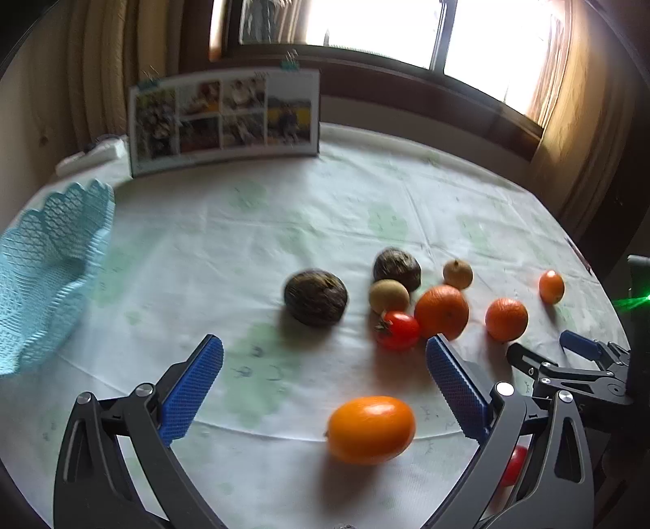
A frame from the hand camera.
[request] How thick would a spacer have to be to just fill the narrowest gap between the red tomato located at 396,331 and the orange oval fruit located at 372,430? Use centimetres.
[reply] 4.1
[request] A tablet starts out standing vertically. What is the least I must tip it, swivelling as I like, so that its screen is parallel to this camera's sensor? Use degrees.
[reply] 45
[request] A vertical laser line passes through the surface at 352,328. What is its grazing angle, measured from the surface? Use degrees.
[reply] 90
